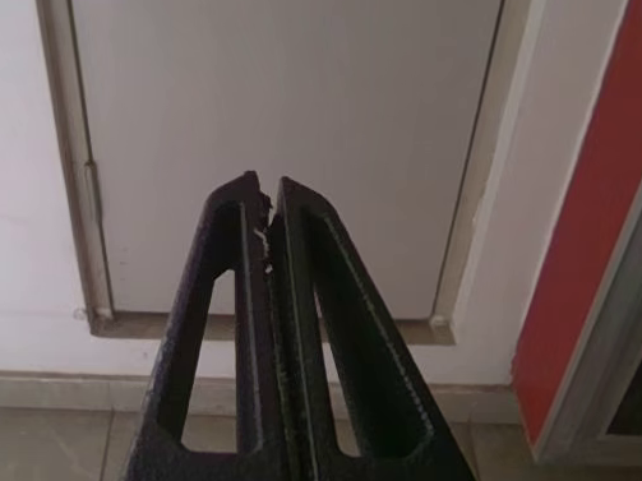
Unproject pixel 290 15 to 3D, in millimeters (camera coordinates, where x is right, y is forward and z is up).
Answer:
(-37, 986, 264)

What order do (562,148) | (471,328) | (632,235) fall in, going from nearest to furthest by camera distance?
1. (632,235)
2. (562,148)
3. (471,328)

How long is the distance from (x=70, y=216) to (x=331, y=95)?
394 millimetres

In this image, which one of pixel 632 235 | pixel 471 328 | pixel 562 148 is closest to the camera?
pixel 632 235

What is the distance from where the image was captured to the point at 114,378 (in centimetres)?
136.8

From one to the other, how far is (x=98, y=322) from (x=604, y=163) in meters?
0.762

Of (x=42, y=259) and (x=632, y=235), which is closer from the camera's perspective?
(x=632, y=235)

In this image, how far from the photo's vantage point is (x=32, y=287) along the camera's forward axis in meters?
1.225

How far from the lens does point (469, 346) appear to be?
1344 millimetres

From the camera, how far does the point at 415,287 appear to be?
129.4 centimetres

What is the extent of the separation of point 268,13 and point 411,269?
46.4 cm

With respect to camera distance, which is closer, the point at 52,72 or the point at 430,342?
the point at 52,72

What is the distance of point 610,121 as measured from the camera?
1.006m

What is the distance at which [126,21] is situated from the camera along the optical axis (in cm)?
97.8

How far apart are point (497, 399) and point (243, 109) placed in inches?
26.27

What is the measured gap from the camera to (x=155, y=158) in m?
1.111

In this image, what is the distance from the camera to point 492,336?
4.348 ft

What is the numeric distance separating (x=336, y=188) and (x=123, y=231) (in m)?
0.315

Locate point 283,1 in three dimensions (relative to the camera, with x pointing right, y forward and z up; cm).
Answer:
(-4.4, 97.6, 27.8)

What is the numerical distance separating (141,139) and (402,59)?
1.147 feet

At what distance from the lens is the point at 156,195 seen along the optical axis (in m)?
1.155

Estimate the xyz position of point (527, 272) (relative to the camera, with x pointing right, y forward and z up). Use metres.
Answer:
(0.288, 1.237, -0.045)

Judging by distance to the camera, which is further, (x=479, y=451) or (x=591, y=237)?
(x=479, y=451)
